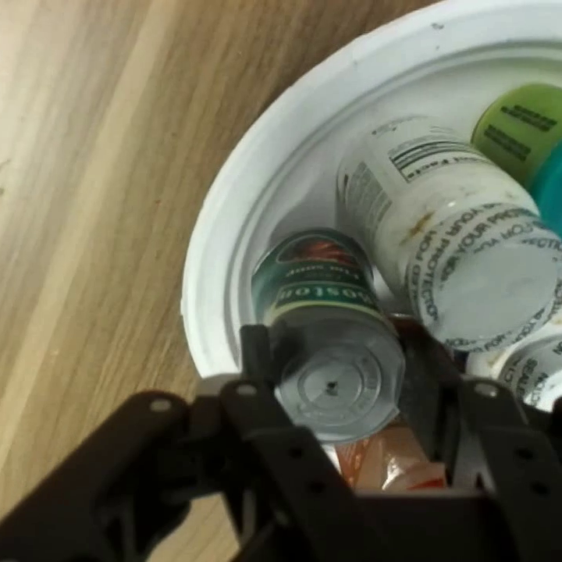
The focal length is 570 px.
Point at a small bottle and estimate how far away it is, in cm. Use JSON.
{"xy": [339, 382], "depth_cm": 15.9}
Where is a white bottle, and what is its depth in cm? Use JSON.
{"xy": [460, 235], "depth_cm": 14.8}
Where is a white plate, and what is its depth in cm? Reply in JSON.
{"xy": [215, 274], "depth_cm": 21.7}
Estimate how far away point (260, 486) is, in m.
0.095
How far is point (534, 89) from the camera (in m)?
0.191
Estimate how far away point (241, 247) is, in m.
0.217
